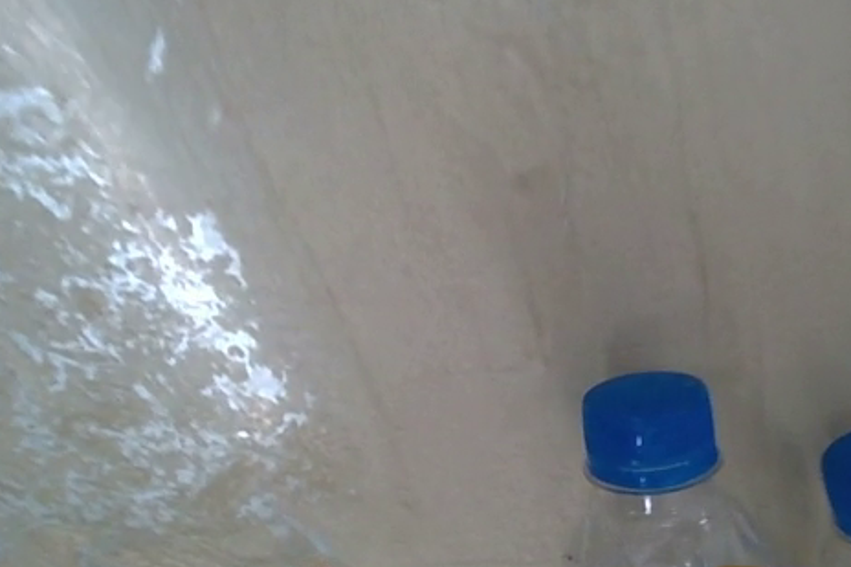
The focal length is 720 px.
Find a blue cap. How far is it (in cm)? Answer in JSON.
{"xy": [652, 441], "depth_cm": 15.7}
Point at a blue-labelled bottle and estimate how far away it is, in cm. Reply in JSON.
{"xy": [663, 527], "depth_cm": 16.2}
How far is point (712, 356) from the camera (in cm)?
19.3
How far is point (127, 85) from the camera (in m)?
0.16
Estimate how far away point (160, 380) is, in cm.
18.4
